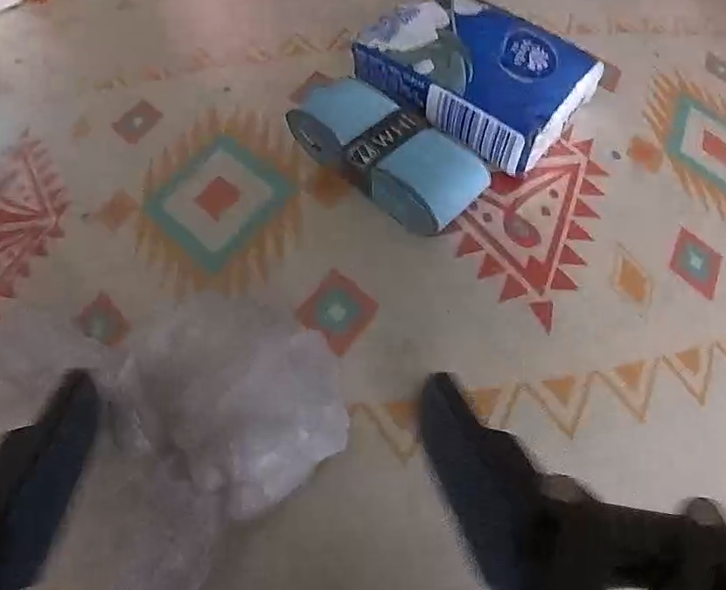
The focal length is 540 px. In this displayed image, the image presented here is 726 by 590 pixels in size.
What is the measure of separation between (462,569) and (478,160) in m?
0.109

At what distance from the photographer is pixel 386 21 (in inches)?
6.55

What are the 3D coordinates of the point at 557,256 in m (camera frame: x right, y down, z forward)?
(0.058, -0.010, 0.152)

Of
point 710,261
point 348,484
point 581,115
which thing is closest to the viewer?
point 348,484

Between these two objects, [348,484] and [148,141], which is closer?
[348,484]

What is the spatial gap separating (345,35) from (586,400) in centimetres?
16.8

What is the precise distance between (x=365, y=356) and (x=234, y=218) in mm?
62

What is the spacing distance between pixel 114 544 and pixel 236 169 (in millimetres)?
124

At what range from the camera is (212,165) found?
0.175 m

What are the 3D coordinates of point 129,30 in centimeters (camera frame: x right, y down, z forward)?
(-11.2, -13.1, 22.4)

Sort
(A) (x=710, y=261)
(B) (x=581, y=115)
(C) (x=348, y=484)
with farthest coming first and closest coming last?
(B) (x=581, y=115) > (A) (x=710, y=261) > (C) (x=348, y=484)

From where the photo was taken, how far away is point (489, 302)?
0.478 feet

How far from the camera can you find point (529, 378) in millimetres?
135

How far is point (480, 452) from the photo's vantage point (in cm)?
9.0

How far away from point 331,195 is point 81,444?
10.6 centimetres

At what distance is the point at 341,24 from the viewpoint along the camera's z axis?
0.210 meters

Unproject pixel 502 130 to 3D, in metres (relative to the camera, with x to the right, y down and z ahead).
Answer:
(0.042, -0.047, 0.149)

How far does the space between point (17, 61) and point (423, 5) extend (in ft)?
0.704

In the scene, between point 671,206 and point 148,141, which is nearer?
point 671,206

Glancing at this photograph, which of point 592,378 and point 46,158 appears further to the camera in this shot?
point 46,158

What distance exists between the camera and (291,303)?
0.149 m

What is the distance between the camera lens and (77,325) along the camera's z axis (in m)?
0.147

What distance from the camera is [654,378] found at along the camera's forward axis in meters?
0.132
